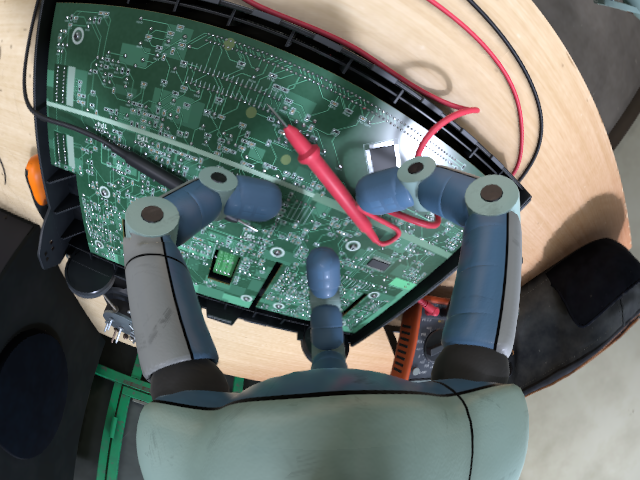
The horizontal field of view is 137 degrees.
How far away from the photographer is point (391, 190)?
99 millimetres

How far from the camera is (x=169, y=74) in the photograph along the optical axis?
0.10 m

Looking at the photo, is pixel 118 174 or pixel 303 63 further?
pixel 118 174

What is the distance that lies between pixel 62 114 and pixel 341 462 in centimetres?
21.8

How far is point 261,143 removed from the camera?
136 millimetres

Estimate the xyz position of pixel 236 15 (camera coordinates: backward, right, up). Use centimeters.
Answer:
(-9.2, -4.0, 10.8)

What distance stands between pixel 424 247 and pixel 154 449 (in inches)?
7.93

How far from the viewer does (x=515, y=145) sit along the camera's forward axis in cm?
15.8

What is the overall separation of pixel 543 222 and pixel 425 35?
0.23 metres

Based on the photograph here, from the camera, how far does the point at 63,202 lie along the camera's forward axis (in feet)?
0.53

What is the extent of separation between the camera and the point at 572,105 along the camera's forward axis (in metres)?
0.12

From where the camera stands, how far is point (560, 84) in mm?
116

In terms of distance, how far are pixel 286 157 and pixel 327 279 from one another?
7.0 cm

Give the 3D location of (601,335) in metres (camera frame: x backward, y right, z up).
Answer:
(-0.168, 0.323, -0.110)

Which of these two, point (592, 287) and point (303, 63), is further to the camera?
point (592, 287)

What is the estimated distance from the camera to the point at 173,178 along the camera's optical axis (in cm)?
14.1

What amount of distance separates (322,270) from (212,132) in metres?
0.10

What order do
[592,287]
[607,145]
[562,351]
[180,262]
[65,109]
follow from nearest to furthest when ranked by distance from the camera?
1. [180,262]
2. [65,109]
3. [607,145]
4. [592,287]
5. [562,351]

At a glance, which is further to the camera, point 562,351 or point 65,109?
point 562,351

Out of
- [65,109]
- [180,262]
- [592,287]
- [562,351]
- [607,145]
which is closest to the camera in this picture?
[180,262]

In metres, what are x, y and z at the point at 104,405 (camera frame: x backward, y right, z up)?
(-0.392, -0.503, -0.386)

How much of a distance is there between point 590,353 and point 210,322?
494 mm

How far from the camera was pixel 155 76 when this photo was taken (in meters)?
0.10
